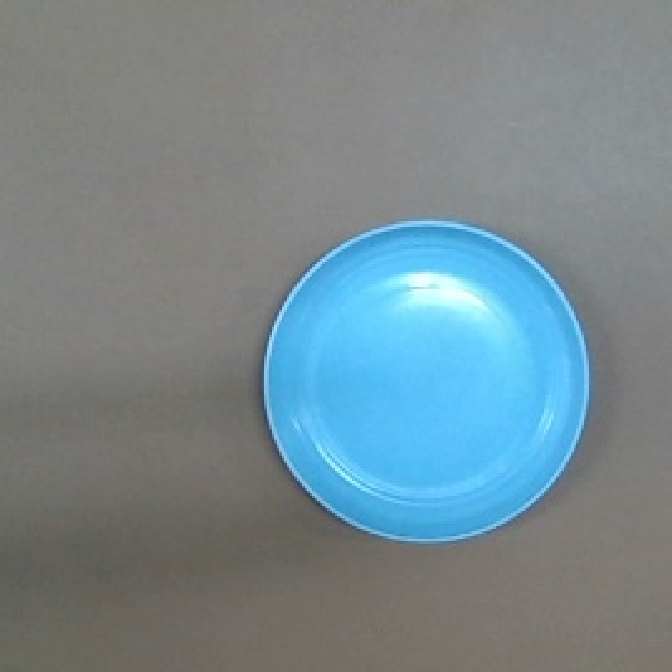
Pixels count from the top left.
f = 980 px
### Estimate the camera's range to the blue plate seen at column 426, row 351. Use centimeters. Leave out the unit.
60.6

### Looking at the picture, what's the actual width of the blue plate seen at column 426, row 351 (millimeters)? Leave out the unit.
195

